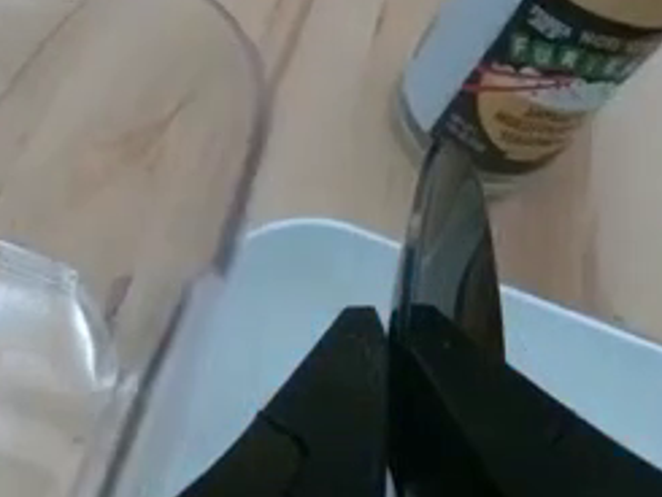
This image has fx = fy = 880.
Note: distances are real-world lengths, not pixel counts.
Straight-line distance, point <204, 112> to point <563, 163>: 13 centimeters.
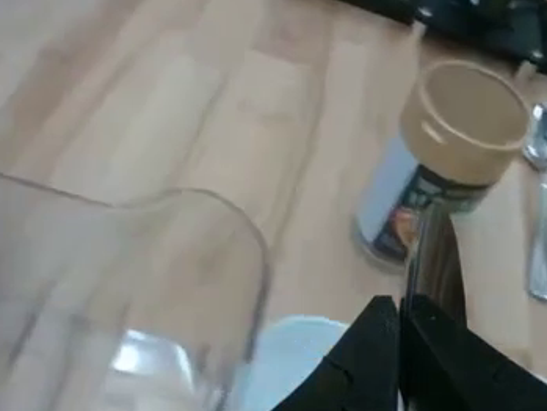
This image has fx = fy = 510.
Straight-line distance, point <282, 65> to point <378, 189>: 18 centimeters.
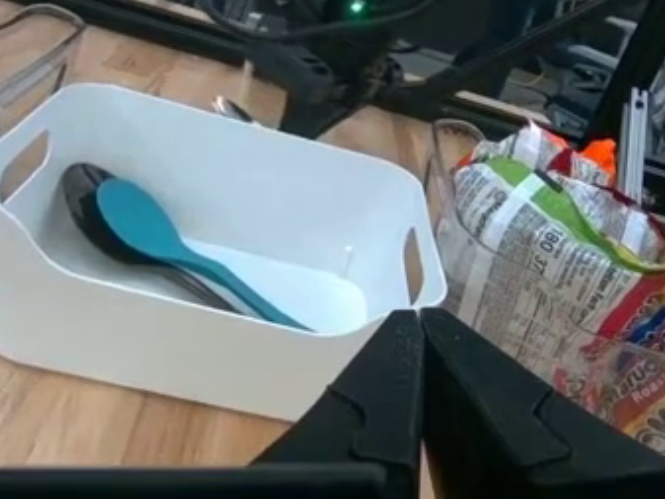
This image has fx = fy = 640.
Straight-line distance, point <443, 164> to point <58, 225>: 21 centimeters.
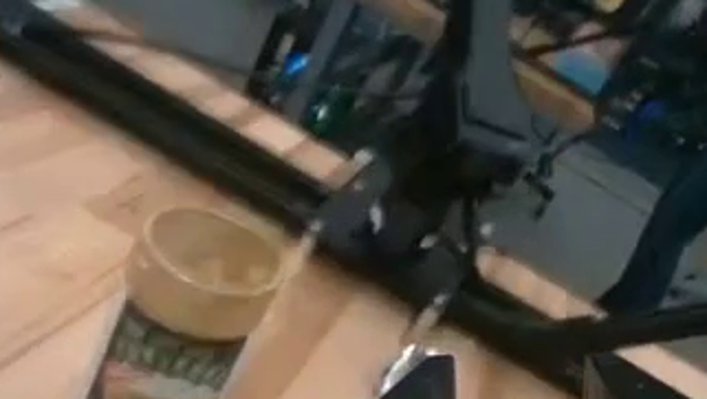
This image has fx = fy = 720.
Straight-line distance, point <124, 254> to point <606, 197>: 398 centimeters.
